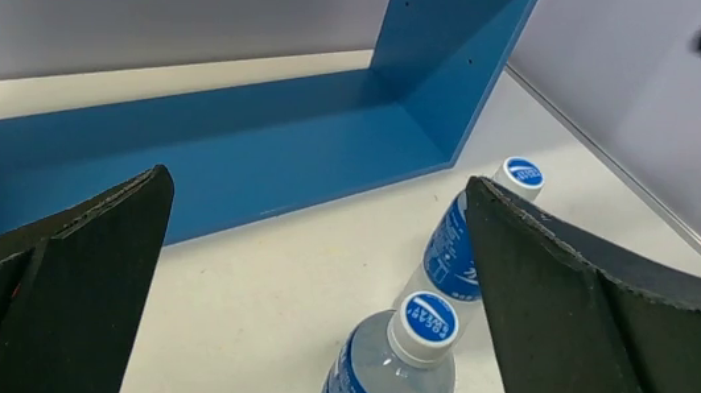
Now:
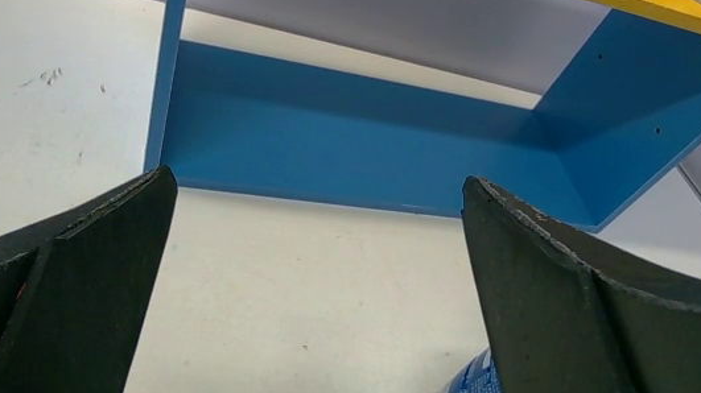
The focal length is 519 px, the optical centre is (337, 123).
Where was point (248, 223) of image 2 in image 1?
hidden
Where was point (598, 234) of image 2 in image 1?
[454, 166]
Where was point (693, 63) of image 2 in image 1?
out of view
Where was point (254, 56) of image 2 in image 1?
[64, 112]
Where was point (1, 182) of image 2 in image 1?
out of view
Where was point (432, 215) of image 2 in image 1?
[293, 211]
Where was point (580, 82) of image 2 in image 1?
[398, 31]
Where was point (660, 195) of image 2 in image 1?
[502, 107]
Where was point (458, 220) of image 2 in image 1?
[320, 206]
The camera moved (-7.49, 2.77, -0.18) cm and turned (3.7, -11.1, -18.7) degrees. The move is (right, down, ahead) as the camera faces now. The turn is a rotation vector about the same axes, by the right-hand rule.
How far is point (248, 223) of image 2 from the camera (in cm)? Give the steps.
In image 1: hidden, so can't triangulate
Depth by eye ≈ 45.9 cm
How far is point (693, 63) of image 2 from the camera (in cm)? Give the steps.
In image 1: out of view, so can't triangulate
Depth by eye ≈ 51.9 cm
